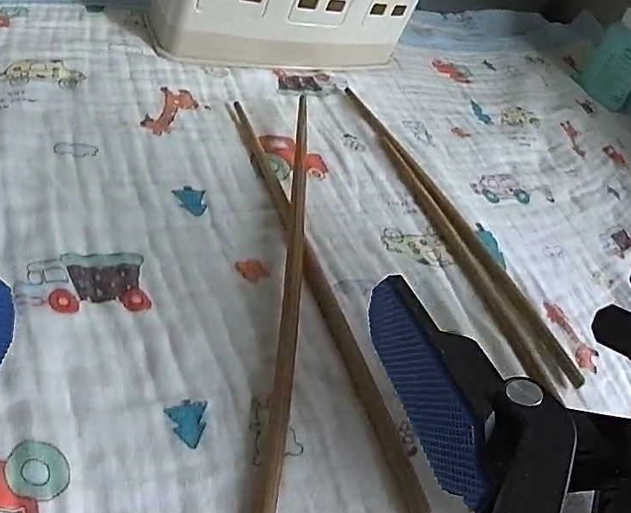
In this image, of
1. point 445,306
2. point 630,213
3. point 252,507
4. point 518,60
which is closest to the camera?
point 252,507

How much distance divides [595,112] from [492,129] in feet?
0.741

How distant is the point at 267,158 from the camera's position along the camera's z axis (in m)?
0.278

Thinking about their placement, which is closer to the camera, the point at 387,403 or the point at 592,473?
the point at 592,473

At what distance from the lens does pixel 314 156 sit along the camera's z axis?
0.300 metres

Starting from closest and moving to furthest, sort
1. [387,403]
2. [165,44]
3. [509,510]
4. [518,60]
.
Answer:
[509,510] < [387,403] < [165,44] < [518,60]

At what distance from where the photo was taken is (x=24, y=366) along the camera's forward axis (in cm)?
16.6

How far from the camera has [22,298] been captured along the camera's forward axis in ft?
0.592

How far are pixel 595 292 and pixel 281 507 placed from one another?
0.838 ft

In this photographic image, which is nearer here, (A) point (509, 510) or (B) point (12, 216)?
(A) point (509, 510)

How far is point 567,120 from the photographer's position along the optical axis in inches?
18.80

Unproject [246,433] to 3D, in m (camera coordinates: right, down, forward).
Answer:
(-0.022, 0.066, 0.189)

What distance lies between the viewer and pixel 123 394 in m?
0.178

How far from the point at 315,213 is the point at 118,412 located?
0.467ft

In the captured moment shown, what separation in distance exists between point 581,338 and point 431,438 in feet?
0.805

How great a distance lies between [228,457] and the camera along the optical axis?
0.594ft

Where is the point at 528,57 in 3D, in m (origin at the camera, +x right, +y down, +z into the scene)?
(0.260, -0.213, 0.561)

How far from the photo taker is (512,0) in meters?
0.591

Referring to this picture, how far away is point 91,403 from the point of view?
0.171 metres

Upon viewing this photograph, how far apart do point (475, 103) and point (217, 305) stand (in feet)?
1.008

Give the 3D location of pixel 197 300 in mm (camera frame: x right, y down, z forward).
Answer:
(-47, 18, 215)

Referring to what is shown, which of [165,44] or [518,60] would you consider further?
[518,60]

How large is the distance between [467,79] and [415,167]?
0.186 meters
